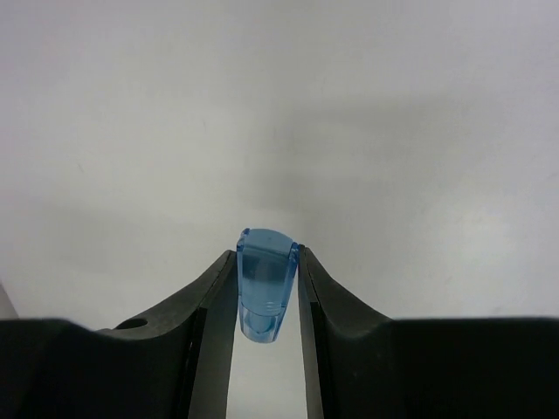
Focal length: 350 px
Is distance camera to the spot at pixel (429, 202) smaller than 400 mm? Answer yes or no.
Yes.
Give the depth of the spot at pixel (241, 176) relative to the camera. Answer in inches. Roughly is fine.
About 10 in.
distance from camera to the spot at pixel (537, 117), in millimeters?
About 174 mm.
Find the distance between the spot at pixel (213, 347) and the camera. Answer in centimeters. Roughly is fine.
About 8 cm.
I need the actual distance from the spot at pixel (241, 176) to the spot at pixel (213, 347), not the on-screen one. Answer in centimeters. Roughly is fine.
About 19 cm.
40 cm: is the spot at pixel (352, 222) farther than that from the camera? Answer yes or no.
No.
